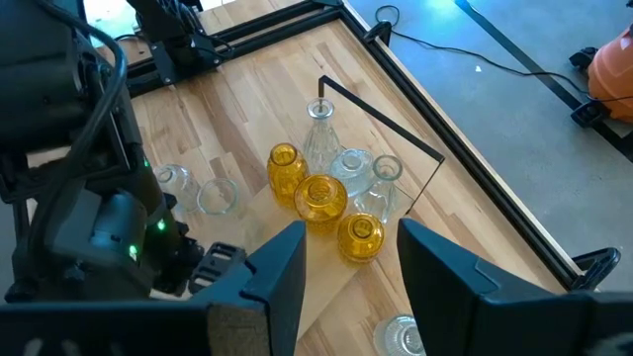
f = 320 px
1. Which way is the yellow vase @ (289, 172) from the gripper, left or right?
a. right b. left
b
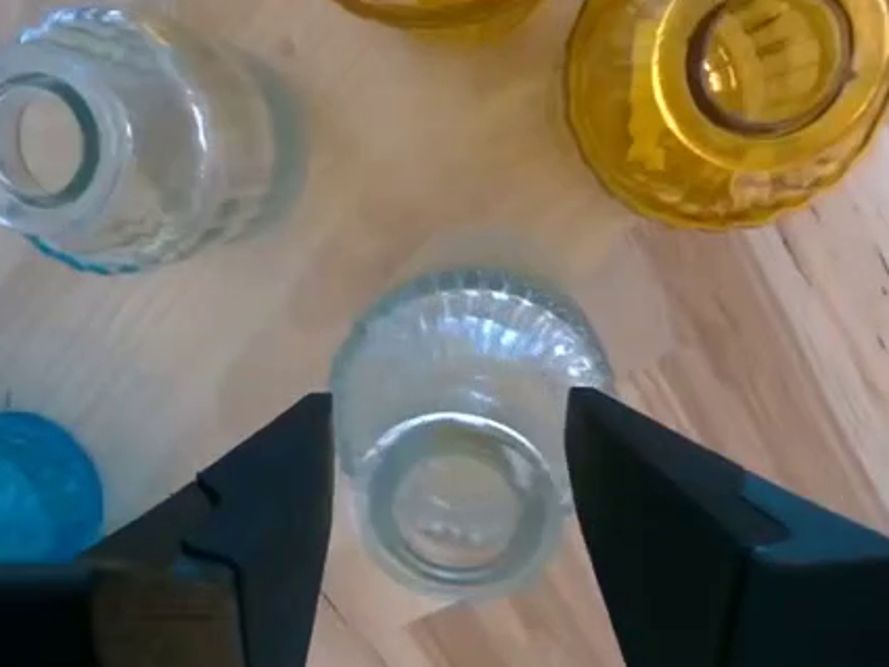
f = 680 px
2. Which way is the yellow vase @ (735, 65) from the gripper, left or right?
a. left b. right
b
